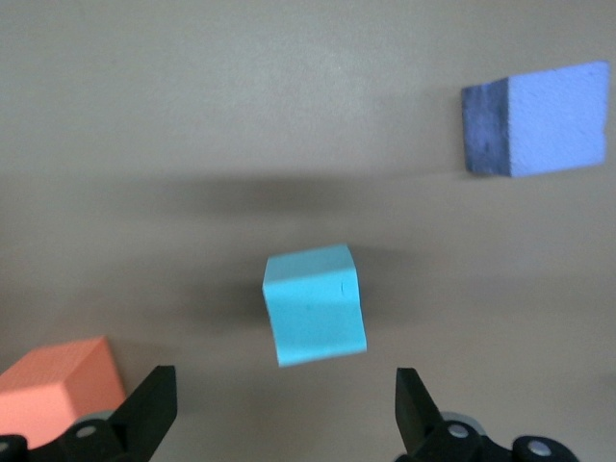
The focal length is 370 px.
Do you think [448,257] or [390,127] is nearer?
[390,127]

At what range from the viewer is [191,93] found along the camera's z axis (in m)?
0.260

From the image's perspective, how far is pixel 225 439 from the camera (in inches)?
13.23

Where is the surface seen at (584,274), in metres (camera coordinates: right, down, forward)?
(0.231, 0.033, 0.312)

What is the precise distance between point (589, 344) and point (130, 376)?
1.322 feet

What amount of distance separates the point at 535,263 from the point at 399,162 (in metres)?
0.145

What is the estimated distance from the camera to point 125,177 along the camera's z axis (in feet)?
0.892

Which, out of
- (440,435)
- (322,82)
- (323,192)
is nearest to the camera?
(440,435)

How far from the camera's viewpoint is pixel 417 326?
1.040 ft

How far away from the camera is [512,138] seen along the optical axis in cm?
22.1

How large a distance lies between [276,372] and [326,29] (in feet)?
0.891

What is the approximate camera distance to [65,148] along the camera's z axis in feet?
0.867

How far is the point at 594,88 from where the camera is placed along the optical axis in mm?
214

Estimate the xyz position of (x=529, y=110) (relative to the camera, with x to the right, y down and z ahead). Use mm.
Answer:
(128, -73, 217)

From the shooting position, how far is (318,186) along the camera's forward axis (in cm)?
28.2

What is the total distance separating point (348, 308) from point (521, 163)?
5.47 inches
